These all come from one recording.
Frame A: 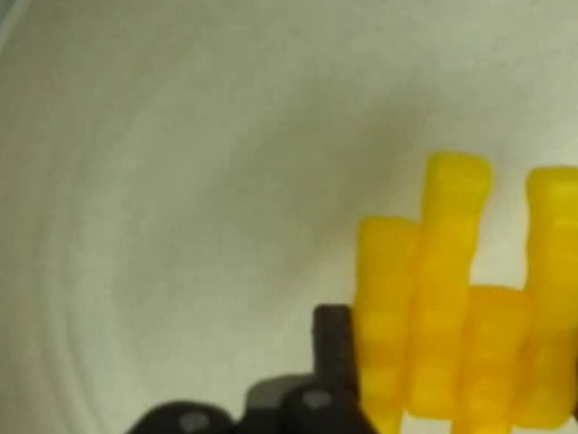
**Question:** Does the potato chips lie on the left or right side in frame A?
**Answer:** right

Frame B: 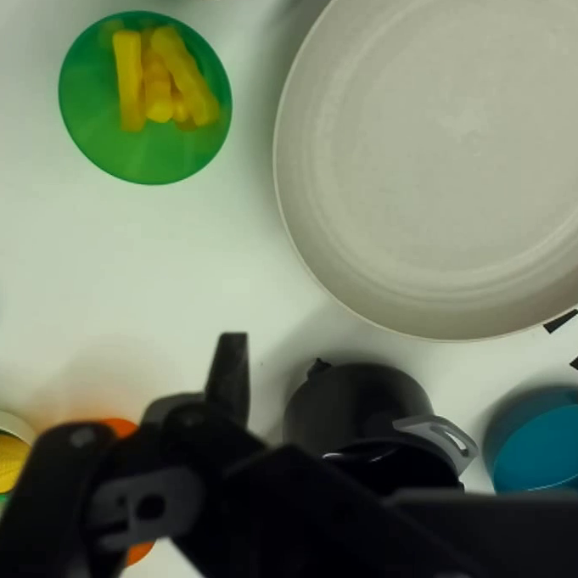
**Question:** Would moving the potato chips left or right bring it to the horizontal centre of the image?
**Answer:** right

